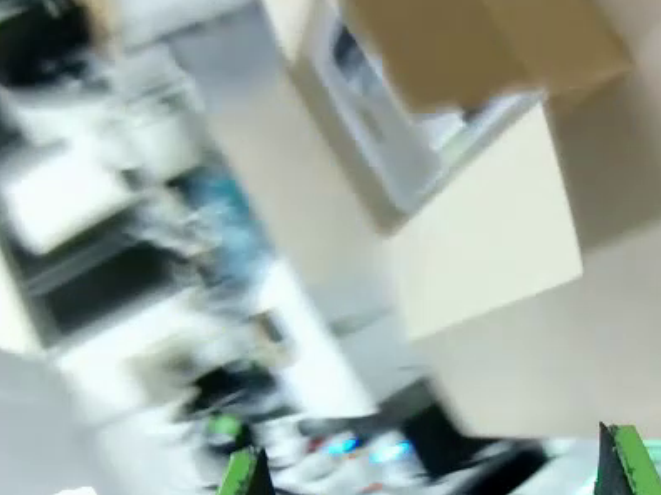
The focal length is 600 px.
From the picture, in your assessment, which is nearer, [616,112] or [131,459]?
[616,112]

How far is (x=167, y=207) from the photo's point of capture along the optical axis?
4814 mm

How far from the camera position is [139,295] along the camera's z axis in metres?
5.278

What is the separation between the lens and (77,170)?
4880 mm

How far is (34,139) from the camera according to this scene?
187.34 inches

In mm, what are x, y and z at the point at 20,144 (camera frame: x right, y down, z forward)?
(-2666, -930, 4727)

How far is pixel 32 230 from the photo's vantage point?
4.728 metres

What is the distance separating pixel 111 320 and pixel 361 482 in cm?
391.3

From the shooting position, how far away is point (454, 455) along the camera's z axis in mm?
1836

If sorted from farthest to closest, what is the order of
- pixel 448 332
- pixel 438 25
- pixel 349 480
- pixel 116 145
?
pixel 116 145
pixel 349 480
pixel 448 332
pixel 438 25

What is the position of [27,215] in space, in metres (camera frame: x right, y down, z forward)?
(-2.568, -0.317, 4.719)

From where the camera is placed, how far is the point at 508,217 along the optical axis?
0.485m

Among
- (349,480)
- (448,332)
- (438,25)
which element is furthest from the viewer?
(349,480)

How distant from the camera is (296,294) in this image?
76.54 inches

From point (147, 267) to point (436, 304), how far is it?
16.401 feet

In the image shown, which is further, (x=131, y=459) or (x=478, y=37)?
(x=131, y=459)

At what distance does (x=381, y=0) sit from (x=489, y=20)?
8.0 cm

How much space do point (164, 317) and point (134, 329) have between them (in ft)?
0.964

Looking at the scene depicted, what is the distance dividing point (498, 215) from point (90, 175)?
16.323 feet

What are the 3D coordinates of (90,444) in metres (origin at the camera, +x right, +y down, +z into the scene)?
(-2.132, 1.646, 4.836)

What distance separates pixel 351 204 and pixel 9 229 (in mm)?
4549

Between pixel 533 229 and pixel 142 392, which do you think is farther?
pixel 142 392

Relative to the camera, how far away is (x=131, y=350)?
5.188 m
